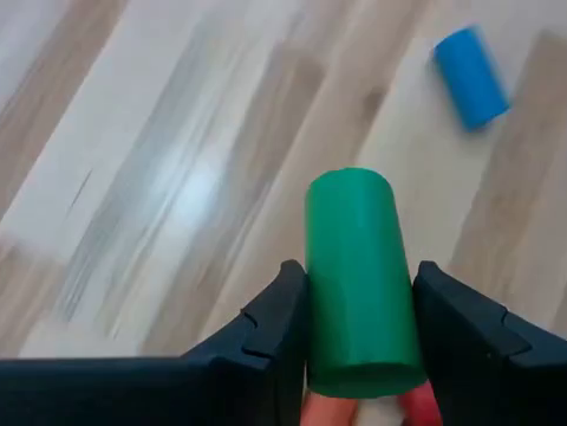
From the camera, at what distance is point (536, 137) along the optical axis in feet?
0.869

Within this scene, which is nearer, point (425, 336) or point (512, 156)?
point (425, 336)

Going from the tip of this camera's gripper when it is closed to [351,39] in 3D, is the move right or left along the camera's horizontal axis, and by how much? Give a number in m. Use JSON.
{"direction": "right", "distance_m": 0.026}

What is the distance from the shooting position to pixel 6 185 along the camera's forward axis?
23.8 cm

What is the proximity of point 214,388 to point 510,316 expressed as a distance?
5.9 cm

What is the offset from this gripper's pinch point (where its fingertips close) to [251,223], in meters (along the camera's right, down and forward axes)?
(-0.041, -0.014, 0.137)

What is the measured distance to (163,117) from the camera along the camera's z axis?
0.248 metres

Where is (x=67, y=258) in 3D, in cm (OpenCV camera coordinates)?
(-12.5, 2.7, 23.6)

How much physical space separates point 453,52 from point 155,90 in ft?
0.633

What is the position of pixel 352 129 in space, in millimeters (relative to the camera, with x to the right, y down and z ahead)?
(47, -56, 256)

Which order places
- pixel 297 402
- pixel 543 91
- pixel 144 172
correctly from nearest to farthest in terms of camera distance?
pixel 297 402
pixel 144 172
pixel 543 91

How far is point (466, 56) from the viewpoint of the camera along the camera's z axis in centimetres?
23.9

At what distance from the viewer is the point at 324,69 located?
259 millimetres

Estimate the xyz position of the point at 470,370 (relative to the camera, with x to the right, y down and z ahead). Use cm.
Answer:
(3.5, 2.9, 6.7)

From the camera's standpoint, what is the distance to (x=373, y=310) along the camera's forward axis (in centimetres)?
9.0

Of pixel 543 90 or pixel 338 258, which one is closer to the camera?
pixel 338 258

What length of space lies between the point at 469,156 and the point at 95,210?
0.812ft

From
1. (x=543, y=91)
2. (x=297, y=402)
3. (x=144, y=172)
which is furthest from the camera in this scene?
(x=543, y=91)

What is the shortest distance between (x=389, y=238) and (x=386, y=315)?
23 millimetres

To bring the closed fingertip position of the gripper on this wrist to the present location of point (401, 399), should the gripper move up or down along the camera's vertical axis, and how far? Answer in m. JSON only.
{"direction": "down", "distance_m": 0.095}

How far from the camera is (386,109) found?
25.9cm

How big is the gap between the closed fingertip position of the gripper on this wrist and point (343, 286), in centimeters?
1.4

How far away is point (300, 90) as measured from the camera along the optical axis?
256 mm

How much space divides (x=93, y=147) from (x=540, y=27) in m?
0.330

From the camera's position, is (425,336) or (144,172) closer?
(425,336)

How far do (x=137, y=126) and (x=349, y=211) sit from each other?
0.602ft

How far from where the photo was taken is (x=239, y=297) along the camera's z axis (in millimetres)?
240
